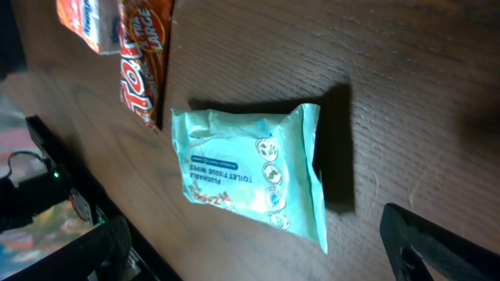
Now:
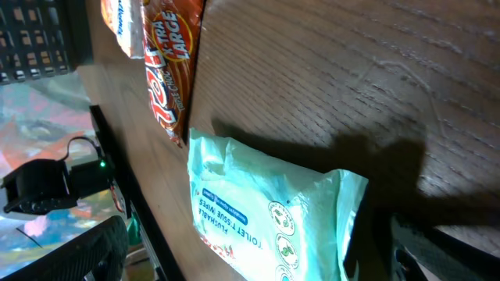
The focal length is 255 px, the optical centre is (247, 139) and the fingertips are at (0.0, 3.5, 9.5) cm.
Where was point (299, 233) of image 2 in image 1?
[281, 155]
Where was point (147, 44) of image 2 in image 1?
[125, 37]
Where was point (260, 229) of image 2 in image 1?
[249, 167]
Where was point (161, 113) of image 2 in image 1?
[136, 102]
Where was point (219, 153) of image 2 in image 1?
[204, 121]
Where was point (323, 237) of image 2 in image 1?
[297, 154]
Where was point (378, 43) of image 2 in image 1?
[314, 22]
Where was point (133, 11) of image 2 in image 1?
[100, 9]
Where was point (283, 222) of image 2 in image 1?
[268, 152]
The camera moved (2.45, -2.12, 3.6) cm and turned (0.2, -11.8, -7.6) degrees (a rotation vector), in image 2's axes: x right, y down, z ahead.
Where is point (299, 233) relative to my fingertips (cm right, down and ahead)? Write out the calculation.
Same point in image 1: (281, 155)
Lens distortion: small
With the camera's turn undone = (281, 155) rotated by (-0.2, 11.8, 7.6) degrees = (334, 165)
Parallax in y = 165 - 233 = -68 px
Pixels from centre = 165 - 139 = 26 px
Depth = (focal length · move down - pixels from centre · move ahead) / parallax = (255 · (-2.12) - 26 · 3.6) / (-68) = (-540.6 - 93.6) / (-68) = -634.2 / (-68) = 9.3 cm
Right of the camera = (x - centre x) · depth / focal length = (299 - 247) · 9.3 / 255 = 1.9 cm
Down from the camera = (y - centre y) · depth / focal length = (233 - 139) · 9.3 / 255 = 3.4 cm
From the fingertips = (right, down, depth) - fingertips = (1.9, 3.4, 9.3) - (0.0, 3.5, 9.5) = (1.9, -0.1, -0.2) cm
Between the fingers? yes
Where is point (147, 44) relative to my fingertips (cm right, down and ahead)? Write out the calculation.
Same point in image 1: (125, 37)
Lens distortion: small
With the camera's turn undone = (125, 37) rotated by (-0.2, 11.8, 7.6) degrees = (198, 34)
Parallax in x = 198 - 147 = 51 px
Pixels from centre = 198 - 247 = -49 px
Depth = (focal length · move right - pixels from centre · move ahead) / parallax = (255 · 2.45 - (-49) · 3.6) / 51 = (624.75 - (-176.4)) / 51 = 801.15 / 51 = 15.7 cm
Right of the camera ≈ -6.3 cm
Down from the camera ≈ -5.9 cm
From the fingertips = (right, down, depth) - fingertips = (-6.3, -5.9, 15.7) - (0.0, 3.5, 9.5) = (-6.3, -9.4, 6.2) cm
Between the fingers? no
